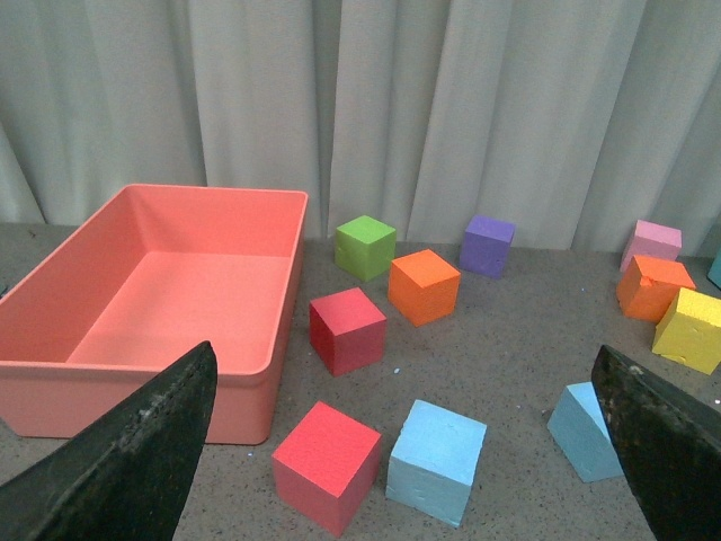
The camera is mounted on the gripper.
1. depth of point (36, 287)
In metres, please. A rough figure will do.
Its depth is about 0.42 metres.
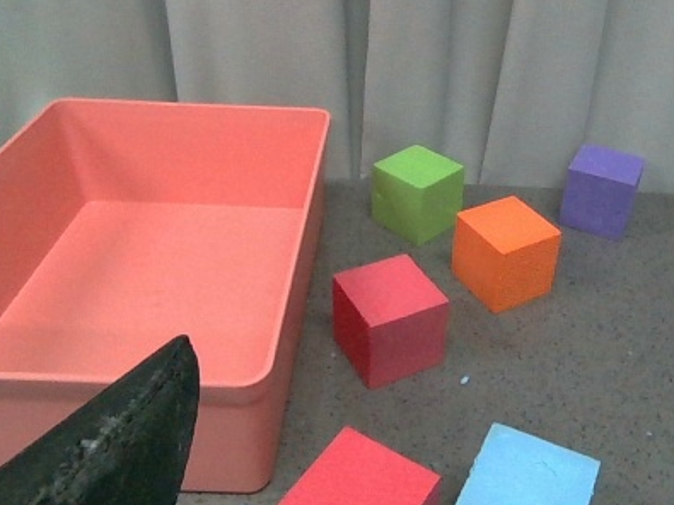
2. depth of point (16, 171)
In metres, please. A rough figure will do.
Its depth is about 0.56 metres.
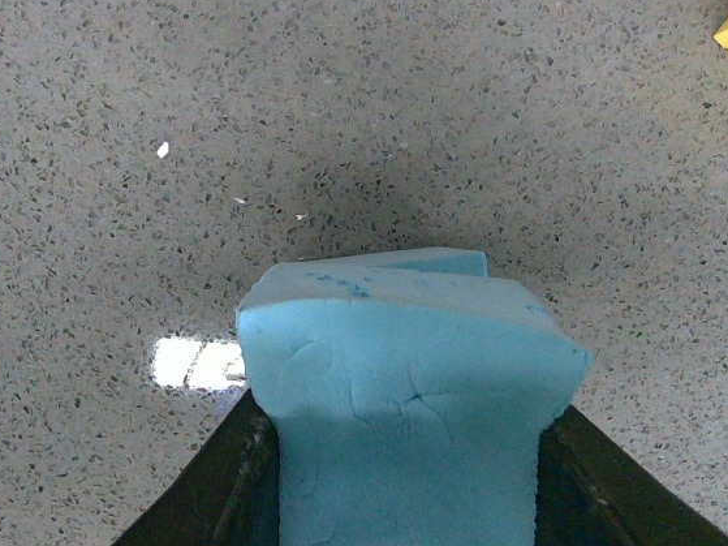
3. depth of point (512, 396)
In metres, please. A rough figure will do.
Its depth is about 0.08 metres.
